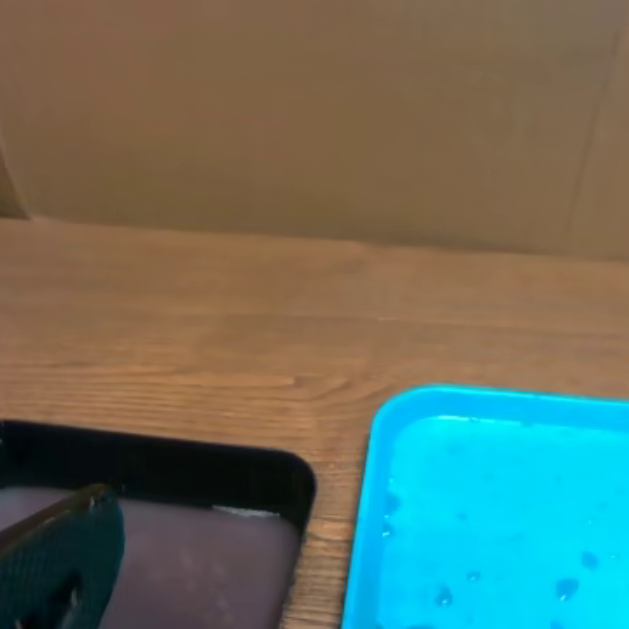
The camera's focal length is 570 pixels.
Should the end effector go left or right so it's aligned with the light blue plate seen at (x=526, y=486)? It's right for the light blue plate seen at (x=526, y=486).
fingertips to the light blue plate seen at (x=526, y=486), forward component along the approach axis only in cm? Still 17.7 cm.
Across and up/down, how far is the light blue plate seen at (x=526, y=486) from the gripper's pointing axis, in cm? To center the light blue plate seen at (x=526, y=486) on the tool axis, the gripper moves 7.4 cm right and 15.7 cm down.
